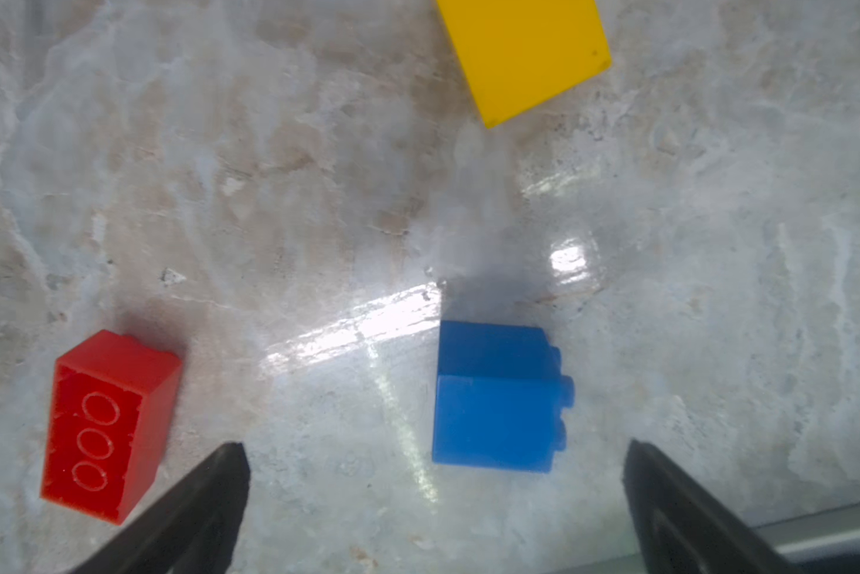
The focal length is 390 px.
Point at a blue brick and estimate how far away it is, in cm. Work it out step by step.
Location: (497, 400)
Edges: (436, 392), (573, 402)
Apparent size = sqrt((573 - 436)^2 + (402 - 392)^2) = 137 px
True size: about 4.2 cm
Distance from the camera = focal length * true size / apparent size = 390 * 4.2 / 137 = 12.0 cm
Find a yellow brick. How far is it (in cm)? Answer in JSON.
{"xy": [515, 4], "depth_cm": 8.7}
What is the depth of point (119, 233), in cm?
14.3
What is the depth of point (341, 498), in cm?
17.5
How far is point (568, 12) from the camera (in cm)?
8.7
